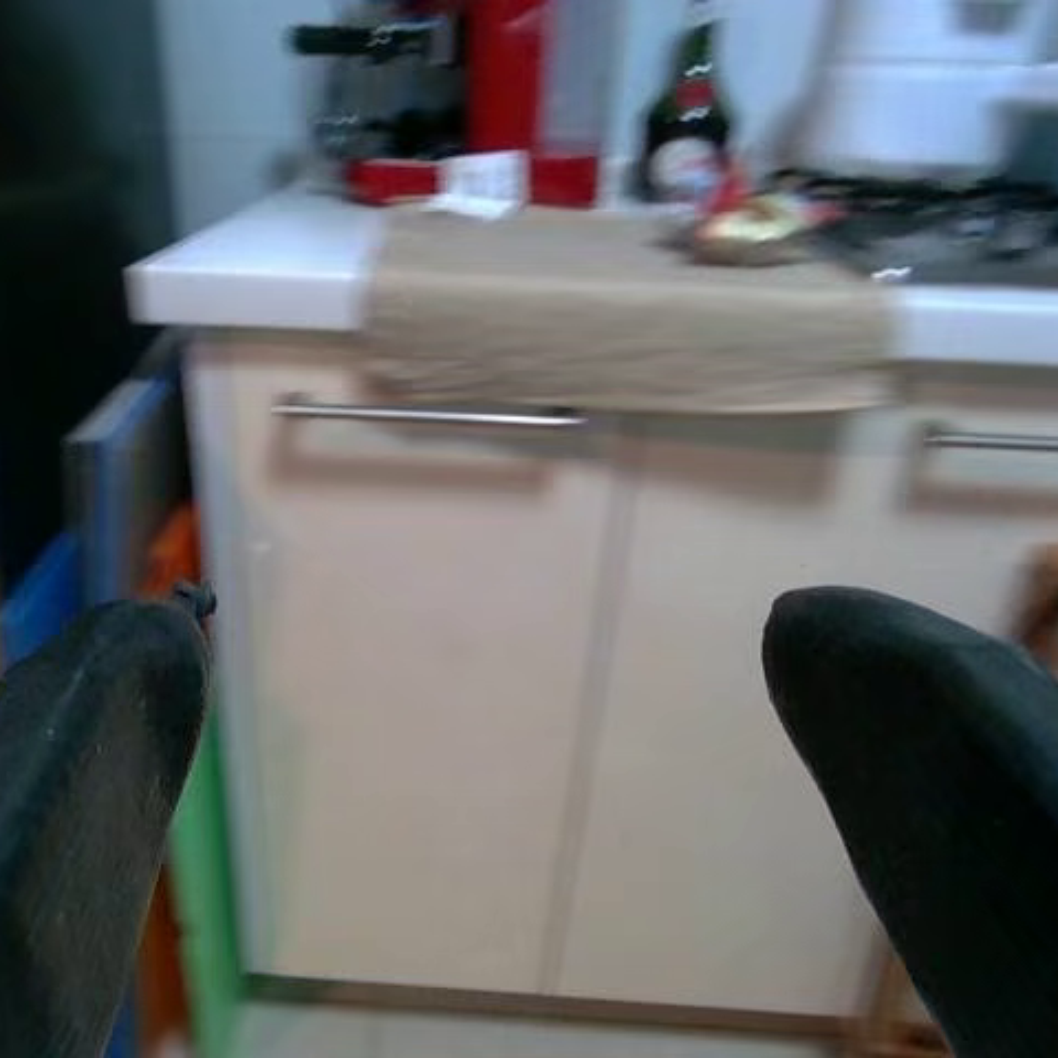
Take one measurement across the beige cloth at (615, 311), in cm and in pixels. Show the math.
Actual size ≈ 32.3 cm
Opposite edges: (371, 300), (888, 324)
Apparent size = √((888 - 371)² + (324 - 300)²) = 518 px
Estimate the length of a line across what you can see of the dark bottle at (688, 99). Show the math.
Actual size ≈ 6.8 cm
Opposite edges: (662, 95), (727, 107)
Apparent size = √((727 - 662)² + (107 - 95)²) = 66 px
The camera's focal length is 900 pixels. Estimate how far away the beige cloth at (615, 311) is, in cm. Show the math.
Depth = focal length · actual size / apparent size = 900 · 32.3 / 518 = 56.1 cm
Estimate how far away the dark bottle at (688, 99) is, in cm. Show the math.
Depth = focal length · actual size / apparent size = 900 · 6.8 / 66 = 92.7 cm
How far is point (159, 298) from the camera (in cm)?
57.1
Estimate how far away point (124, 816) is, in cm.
7.8
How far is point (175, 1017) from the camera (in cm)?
85.9
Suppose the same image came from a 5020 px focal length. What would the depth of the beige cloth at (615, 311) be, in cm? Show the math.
Depth = focal length · actual size / apparent size = 5020 · 32.3 / 518 = 313.0 cm
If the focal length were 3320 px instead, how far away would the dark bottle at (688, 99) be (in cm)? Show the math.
Depth = focal length · actual size / apparent size = 3320 · 6.8 / 66 = 342.1 cm
